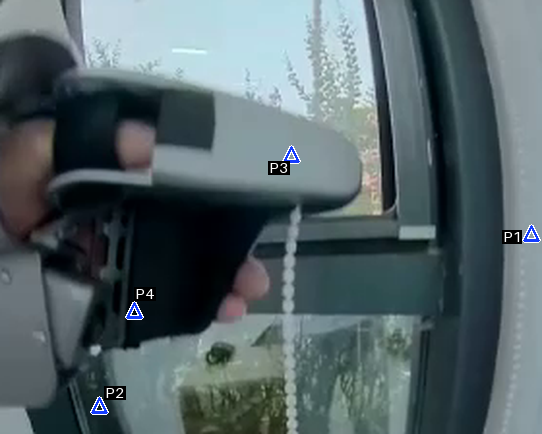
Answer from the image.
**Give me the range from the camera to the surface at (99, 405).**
0.555 m

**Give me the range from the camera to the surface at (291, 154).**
0.114 m

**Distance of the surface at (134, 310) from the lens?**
0.132 m

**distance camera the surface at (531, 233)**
0.155 m

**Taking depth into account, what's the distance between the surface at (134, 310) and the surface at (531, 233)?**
0.243 m

